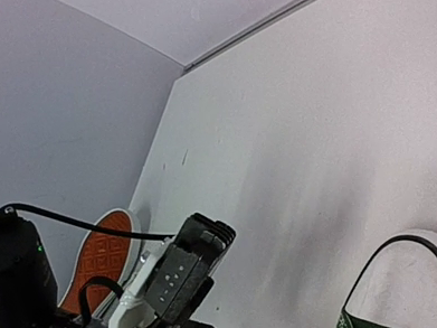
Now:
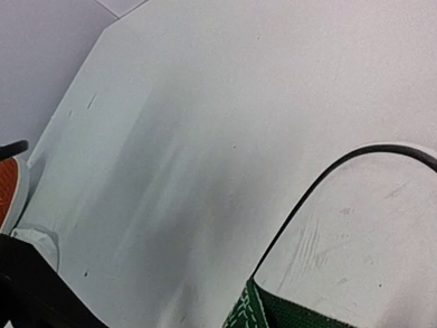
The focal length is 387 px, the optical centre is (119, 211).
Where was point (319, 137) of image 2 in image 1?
[375, 207]
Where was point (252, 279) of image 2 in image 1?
[344, 309]
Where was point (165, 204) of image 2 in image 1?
[274, 253]
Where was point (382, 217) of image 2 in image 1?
[406, 276]
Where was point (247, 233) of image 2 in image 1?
[335, 273]
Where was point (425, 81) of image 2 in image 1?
out of view
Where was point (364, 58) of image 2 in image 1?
[402, 146]
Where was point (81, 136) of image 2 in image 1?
[183, 190]
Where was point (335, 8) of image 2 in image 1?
[380, 97]
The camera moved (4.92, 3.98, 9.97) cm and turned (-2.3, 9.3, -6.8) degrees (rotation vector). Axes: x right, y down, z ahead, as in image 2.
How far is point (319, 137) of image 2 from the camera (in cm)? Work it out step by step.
In image 1: (375, 207)
Lens distortion: too large to triangulate
Depth by eye ≈ 15.8 cm
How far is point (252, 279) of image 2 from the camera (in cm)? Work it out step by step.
In image 1: (344, 309)
Lens distortion: too large to triangulate
Depth by eye ≈ 11.0 cm
